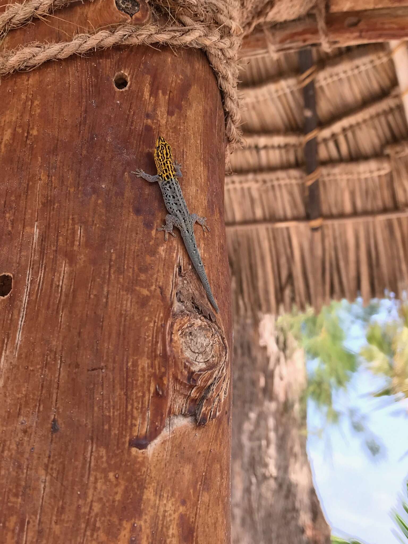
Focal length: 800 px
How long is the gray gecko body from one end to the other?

Along its longest axis, the gray gecko body measures 77 millimeters.

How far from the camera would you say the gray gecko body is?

The depth of the gray gecko body is 337 millimeters.

